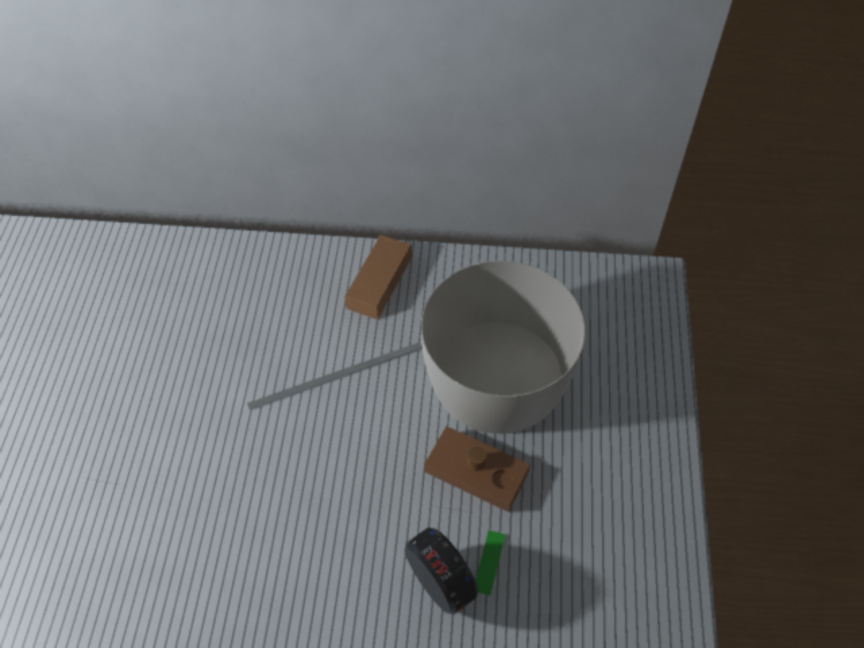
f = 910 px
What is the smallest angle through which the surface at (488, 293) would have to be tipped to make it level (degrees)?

~83°

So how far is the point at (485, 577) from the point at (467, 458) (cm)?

~12.7 centimetres

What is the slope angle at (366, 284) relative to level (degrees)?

~0°

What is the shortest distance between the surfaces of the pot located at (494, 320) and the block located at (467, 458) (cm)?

~1.5 centimetres

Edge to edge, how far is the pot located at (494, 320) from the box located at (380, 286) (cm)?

~8.3 centimetres

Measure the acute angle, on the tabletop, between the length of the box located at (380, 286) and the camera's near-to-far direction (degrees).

~23°

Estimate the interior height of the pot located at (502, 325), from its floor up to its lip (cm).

~10.7 centimetres

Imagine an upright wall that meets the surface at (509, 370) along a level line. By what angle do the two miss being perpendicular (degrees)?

~0°

